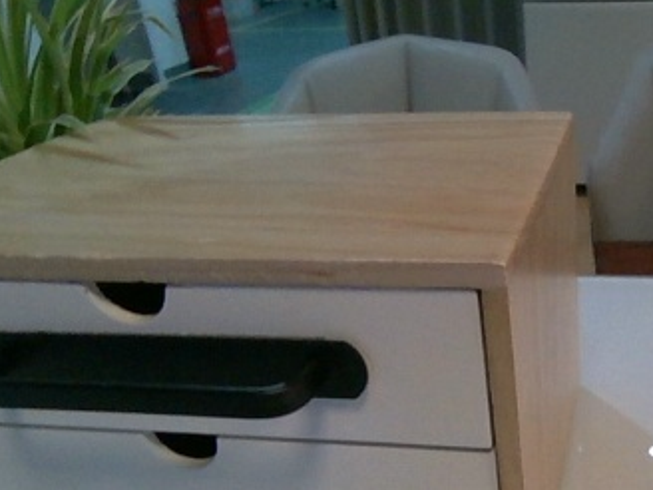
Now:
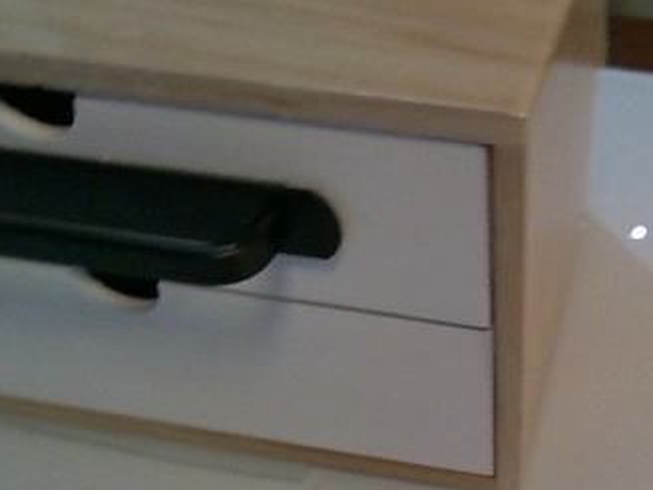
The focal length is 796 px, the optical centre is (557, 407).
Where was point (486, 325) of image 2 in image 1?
[489, 446]
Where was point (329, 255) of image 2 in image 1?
[357, 396]
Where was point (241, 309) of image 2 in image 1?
[285, 455]
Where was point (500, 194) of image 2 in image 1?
[491, 328]
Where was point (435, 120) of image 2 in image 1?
[436, 275]
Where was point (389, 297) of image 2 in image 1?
[407, 428]
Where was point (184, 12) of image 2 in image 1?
[247, 225]
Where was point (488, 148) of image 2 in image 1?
[478, 291]
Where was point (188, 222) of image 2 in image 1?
[246, 372]
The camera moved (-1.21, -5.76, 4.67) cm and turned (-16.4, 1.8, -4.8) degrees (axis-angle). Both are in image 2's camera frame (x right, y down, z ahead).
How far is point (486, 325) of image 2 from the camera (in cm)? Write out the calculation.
Match in image 1: (489, 446)
Lens distortion: small
Corrected for the turn = (489, 446) rotated by (16.4, -1.8, 4.8) degrees = (468, 207)
Disparity in y = 207 - 325 = -118 px
Pixels from centre = 207 - 407 = -200 px
Depth = (focal length * move down - pixels from centre * move ahead) / disparity = (796 * (-5.76) - (-200) * 4.67) / (-118) = (-4584.96 - (-934)) / (-118) = -3650.96 / (-118) = 30.9 cm
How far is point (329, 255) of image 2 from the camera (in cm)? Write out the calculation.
Match in image 1: (357, 396)
Lens distortion: small
Corrected for the turn = (357, 396) rotated by (16.4, -1.8, 4.8) degrees = (331, 141)
Disparity in y = 141 - 255 = -114 px
Pixels from centre = 141 - 407 = -266 px
Depth = (focal length * move down - pixels from centre * move ahead) / disparity = (796 * (-5.76) - (-266) * 4.67) / (-114) = (-4584.96 - (-1242.22)) / (-114) = -3342.74 / (-114) = 29.3 cm
